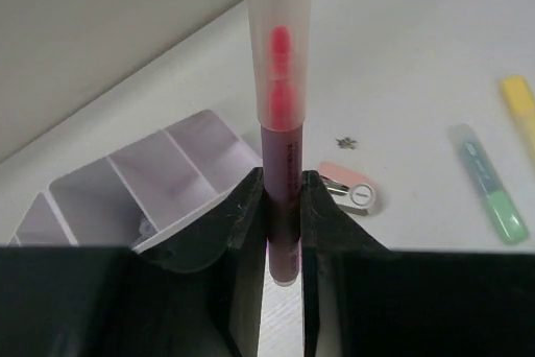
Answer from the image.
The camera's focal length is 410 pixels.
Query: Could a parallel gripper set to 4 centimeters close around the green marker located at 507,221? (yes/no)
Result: Yes.
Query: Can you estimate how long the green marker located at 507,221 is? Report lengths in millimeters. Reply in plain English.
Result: The longest side of the green marker located at 507,221 is approximately 123 millimeters.
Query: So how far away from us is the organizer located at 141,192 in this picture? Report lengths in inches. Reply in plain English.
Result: In this image, the depth of the organizer located at 141,192 is roughly 13.8 inches.
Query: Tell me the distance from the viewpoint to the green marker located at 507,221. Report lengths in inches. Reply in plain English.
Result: The green marker located at 507,221 is at a depth of 14.0 inches.
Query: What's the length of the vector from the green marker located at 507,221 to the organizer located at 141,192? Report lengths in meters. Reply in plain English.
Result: Measured in 3D, the distance from the green marker located at 507,221 to the organizer located at 141,192 is 0.320 meters.
